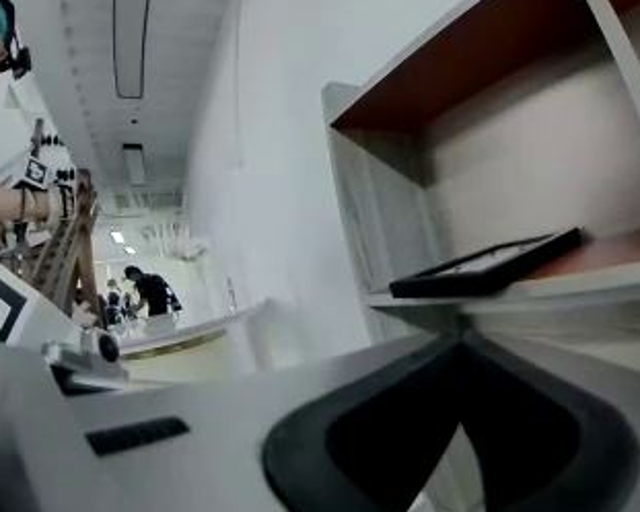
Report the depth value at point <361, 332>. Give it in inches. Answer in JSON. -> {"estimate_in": 26.0}
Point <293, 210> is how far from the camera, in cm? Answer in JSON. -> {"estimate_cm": 88.3}
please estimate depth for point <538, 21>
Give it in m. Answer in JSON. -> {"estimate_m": 0.164}
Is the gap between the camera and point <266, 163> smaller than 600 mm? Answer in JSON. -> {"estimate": false}
